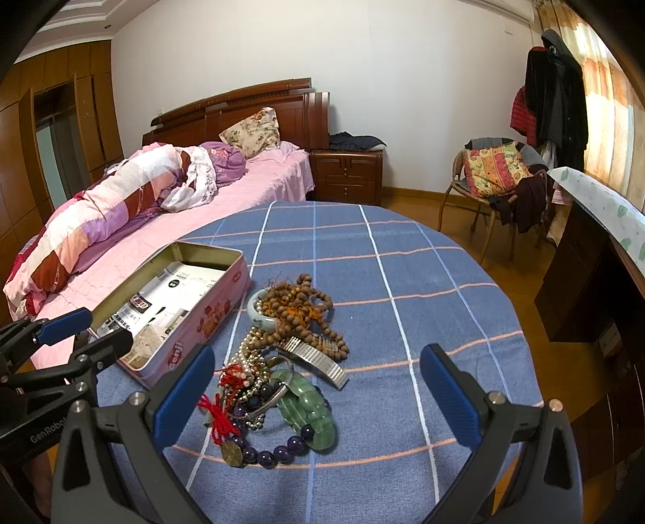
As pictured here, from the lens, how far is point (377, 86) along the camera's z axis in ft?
4.914

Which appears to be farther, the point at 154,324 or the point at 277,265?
the point at 277,265

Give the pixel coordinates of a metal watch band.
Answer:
(318, 358)

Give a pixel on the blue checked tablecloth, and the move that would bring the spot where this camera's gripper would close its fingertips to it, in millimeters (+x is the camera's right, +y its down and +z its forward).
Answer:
[423, 290], offset (133, -18, 155)

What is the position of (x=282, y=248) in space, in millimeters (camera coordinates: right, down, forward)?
(-50, -42, 379)

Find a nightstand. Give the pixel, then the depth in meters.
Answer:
(349, 177), 1.672 meters

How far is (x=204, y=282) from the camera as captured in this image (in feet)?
1.069

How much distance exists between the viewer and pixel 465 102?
4.480 feet

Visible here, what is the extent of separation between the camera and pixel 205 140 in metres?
1.797

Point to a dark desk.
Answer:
(597, 257)

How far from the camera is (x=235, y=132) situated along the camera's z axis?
1585mm

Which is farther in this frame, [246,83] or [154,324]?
[246,83]

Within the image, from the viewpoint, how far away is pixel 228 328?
26.4cm

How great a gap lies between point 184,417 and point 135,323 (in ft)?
0.875

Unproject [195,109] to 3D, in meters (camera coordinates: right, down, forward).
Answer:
(-1.103, -1.538, 1.704)

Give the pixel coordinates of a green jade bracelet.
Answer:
(308,403)

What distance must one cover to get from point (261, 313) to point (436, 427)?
204 mm

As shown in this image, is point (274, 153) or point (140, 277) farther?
point (274, 153)

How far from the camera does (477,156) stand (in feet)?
3.650

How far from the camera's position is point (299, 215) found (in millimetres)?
457

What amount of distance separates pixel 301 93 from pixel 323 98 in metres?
0.194

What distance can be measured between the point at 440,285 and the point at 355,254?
0.423ft
